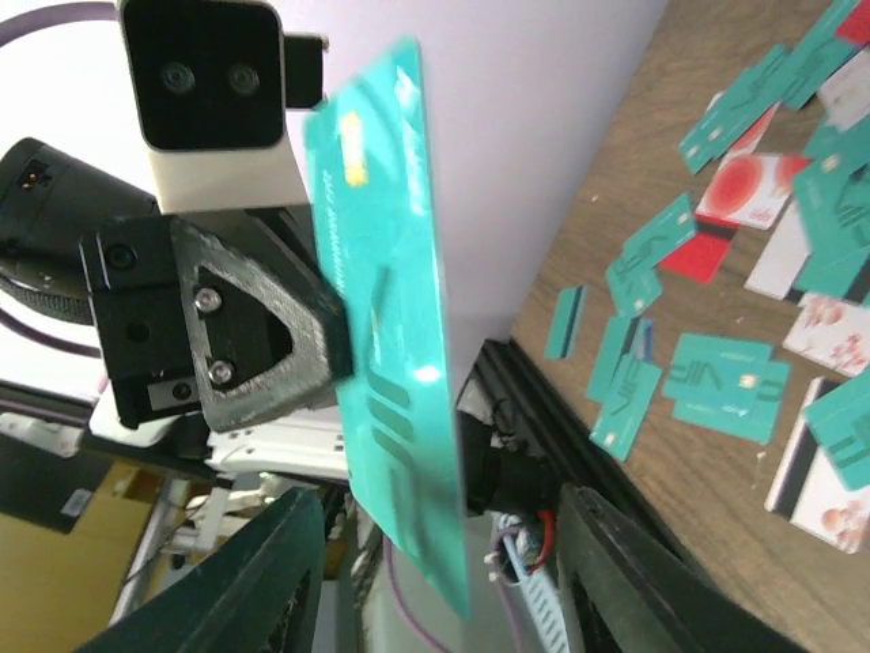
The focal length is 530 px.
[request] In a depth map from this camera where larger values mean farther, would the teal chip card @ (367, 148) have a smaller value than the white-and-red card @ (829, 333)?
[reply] yes
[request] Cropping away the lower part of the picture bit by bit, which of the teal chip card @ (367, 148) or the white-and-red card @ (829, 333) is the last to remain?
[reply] the teal chip card
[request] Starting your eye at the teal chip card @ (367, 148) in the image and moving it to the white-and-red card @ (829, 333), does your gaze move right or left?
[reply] right
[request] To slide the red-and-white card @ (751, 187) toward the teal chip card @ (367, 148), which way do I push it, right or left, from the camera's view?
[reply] left
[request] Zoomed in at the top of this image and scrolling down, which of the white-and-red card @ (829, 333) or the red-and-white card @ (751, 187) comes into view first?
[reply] the red-and-white card
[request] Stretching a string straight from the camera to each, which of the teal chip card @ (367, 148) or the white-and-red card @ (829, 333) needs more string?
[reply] the white-and-red card
